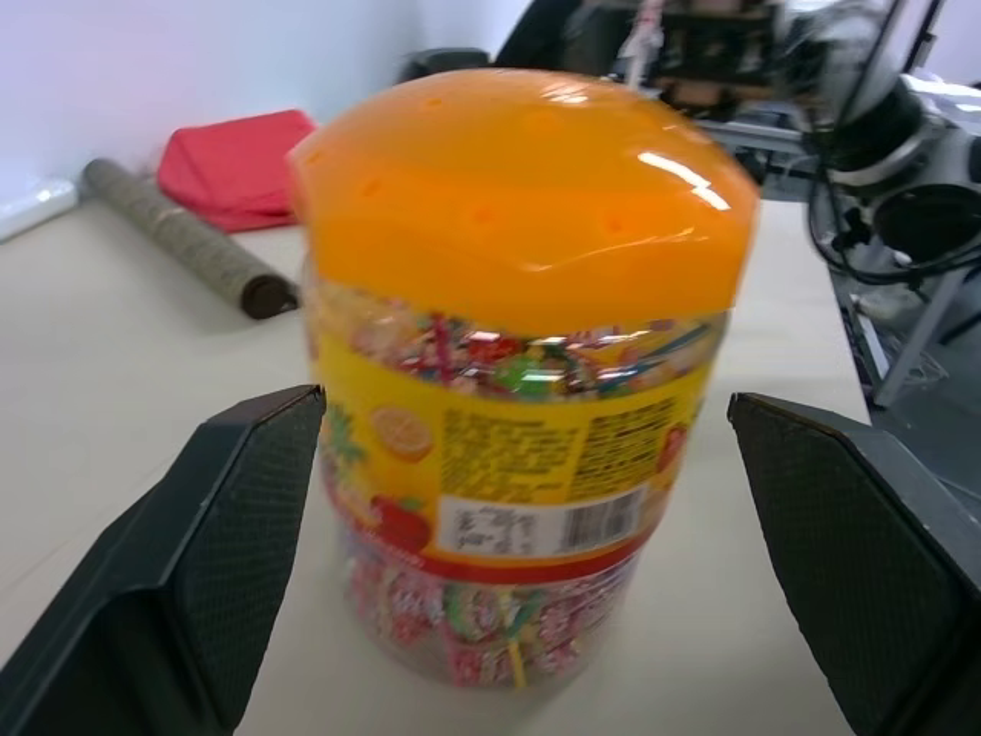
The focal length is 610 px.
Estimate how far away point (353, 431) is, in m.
0.163
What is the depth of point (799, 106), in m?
0.344
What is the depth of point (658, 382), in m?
0.145
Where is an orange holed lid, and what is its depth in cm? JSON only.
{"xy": [506, 195], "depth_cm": 12.4}
